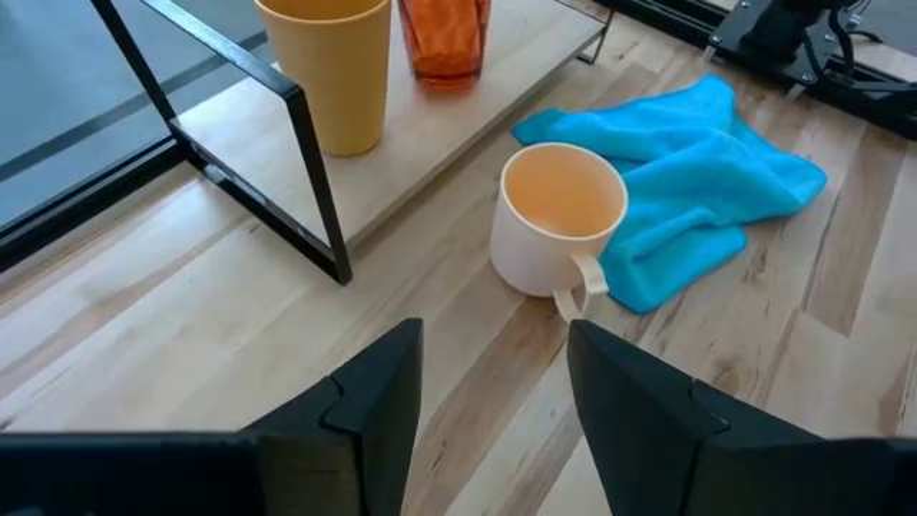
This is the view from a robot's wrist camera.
For alignment with the cup seen at <562, 202>, the direction of travel is right.
The blue cloth seen at <711, 181> is positioned to the gripper's right.
The blue cloth seen at <711, 181> has a depth from the camera of 16.2 inches.
